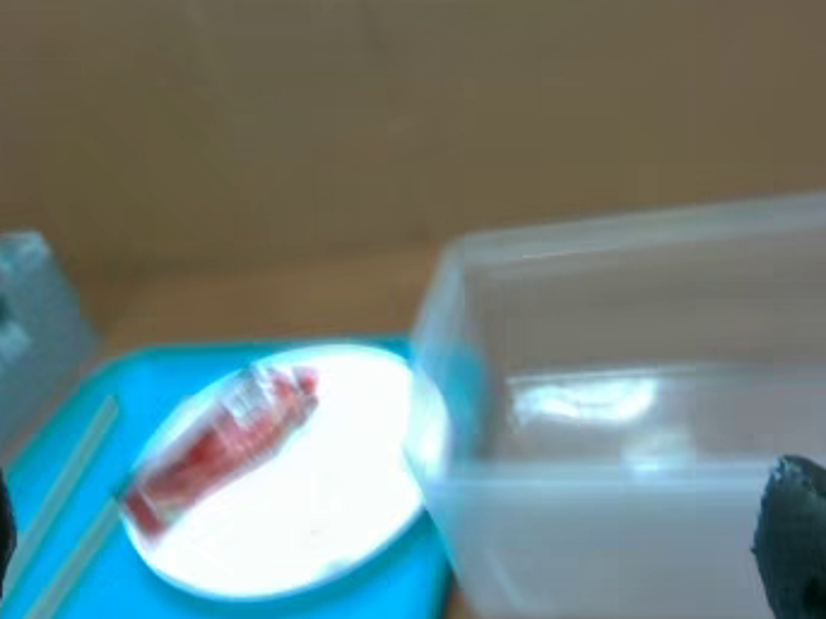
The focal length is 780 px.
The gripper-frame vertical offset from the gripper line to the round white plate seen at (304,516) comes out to 25 centimeters down.
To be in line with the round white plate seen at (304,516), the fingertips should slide 4 centimeters to the left.
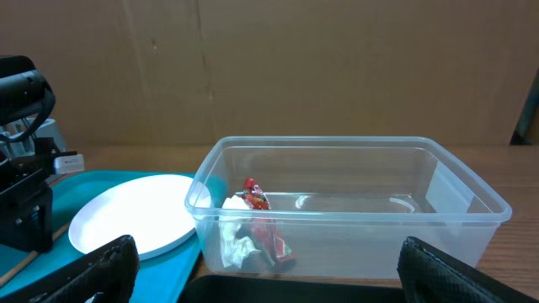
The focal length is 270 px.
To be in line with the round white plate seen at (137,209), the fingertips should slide 20 centimeters to the left.
